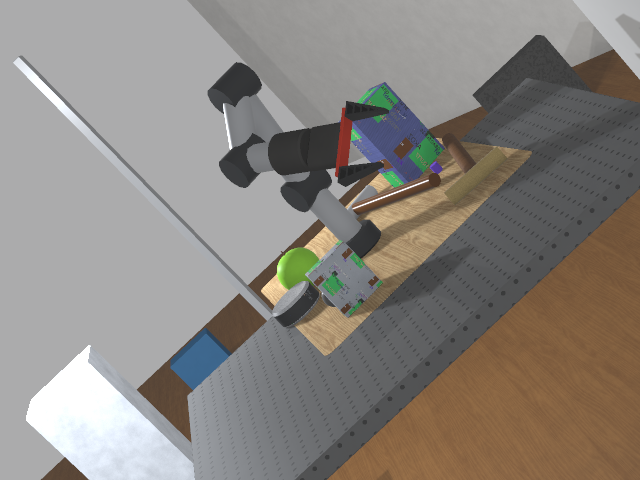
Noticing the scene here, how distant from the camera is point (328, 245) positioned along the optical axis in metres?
2.496

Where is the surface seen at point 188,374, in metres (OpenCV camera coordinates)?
(-0.557, 0.570, 5.613)

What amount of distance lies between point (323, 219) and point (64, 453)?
146.4cm

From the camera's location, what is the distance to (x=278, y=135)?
207.2 centimetres

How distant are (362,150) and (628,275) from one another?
4.577ft

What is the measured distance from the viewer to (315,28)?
6535mm

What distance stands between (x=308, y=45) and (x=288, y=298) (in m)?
4.560

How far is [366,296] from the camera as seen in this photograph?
2.052 m

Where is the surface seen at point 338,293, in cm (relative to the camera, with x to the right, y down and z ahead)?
(2.9, 8.2, 204.3)

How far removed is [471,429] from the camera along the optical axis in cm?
353.9

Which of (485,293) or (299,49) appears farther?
(299,49)

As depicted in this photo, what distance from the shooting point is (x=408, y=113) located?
239.1 centimetres

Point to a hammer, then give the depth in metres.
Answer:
(470, 168), 2.092 metres

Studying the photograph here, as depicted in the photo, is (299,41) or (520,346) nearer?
(520,346)

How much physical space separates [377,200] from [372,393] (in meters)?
0.729

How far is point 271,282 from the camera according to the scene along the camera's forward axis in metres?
2.603

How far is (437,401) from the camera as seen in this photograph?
3.853 m

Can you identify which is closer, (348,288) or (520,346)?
(348,288)
